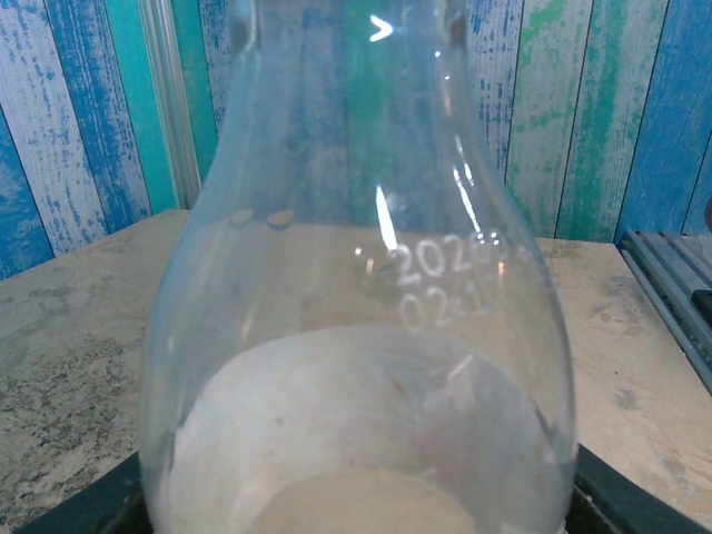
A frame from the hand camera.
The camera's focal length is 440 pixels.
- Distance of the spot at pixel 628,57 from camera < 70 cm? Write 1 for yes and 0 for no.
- 1
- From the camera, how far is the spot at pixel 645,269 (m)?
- Around 0.521 m.
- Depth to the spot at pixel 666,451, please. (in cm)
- Estimated at 26.3 cm.
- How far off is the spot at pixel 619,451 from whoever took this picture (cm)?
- Maybe 26.4 cm.
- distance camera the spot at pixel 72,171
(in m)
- Estimated at 0.602 m.
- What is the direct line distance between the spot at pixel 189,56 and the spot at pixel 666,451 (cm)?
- ~80.4 cm
